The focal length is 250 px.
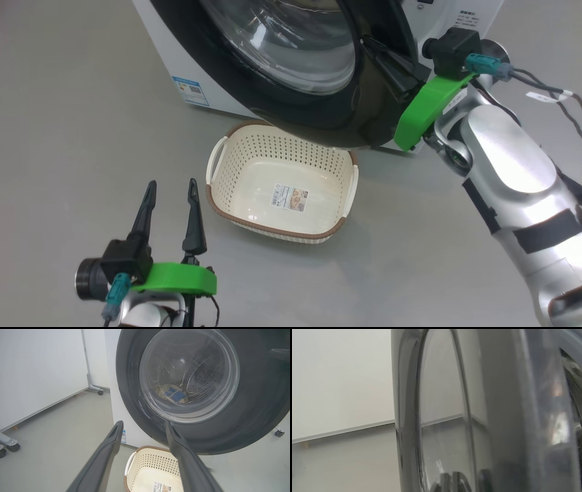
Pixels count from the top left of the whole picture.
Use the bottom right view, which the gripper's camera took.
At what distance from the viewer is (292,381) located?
1.126 meters

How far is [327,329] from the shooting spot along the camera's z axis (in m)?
1.114

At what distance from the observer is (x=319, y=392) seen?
118.5cm

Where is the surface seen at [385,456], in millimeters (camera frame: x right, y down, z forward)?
(-247, 218, 1194)

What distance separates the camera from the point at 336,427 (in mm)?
1278

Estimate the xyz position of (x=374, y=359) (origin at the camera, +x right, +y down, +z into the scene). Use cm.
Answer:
(-29.3, -23.6, 124.1)

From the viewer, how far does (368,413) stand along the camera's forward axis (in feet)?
4.344

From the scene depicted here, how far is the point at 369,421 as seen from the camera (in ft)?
4.400

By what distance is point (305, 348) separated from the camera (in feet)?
3.628

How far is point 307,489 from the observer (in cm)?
93.2

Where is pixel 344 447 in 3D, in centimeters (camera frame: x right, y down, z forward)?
(-46.2, 18.5, 125.8)

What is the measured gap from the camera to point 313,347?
43.90 inches

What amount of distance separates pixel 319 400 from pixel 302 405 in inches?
2.94
